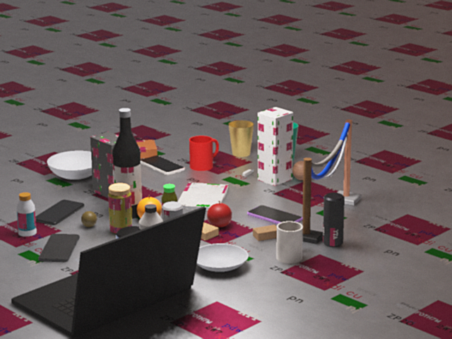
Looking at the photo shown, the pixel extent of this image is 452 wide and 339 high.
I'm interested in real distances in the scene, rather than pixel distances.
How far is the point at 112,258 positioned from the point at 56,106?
1694 millimetres

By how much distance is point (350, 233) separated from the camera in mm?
3233

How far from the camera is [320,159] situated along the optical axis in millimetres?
3764

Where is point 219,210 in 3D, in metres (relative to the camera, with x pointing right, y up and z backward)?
(-0.016, -0.110, -3.243)

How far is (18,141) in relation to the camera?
3934 mm

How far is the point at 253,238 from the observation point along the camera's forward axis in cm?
320.6

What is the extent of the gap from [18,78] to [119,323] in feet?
6.709

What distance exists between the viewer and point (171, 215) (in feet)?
10.018

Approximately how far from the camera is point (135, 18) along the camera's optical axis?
17.977ft

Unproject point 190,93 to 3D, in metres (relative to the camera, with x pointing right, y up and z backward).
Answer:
(-0.129, 0.275, -4.412)

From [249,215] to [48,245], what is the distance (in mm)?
563

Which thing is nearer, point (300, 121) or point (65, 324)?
point (65, 324)

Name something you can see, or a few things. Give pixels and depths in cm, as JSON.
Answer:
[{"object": "can", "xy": [333, 219], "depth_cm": 312.0}, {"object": "phone", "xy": [273, 215], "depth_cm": 333.2}]

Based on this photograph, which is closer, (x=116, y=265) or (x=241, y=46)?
(x=116, y=265)

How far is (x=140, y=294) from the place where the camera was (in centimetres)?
280.0

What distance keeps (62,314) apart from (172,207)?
17.11 inches

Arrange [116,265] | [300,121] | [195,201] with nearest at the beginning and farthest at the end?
[116,265]
[195,201]
[300,121]

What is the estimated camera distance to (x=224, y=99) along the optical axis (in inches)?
170.79
